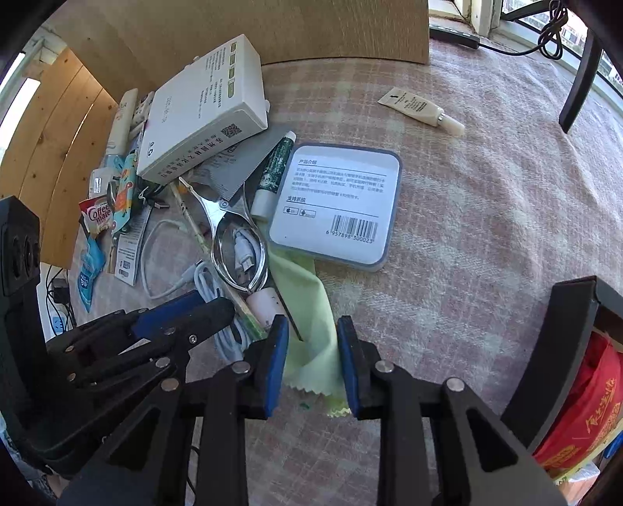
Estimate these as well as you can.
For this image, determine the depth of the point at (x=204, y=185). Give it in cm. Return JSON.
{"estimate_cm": 15.8}
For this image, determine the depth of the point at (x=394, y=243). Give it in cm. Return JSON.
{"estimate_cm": 13.7}
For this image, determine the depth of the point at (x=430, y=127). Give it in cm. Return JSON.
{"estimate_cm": 13.8}
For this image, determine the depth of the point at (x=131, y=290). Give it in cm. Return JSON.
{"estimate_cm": 21.0}
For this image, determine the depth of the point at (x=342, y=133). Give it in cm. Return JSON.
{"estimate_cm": 15.8}
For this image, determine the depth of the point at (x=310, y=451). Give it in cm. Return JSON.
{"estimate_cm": 13.2}
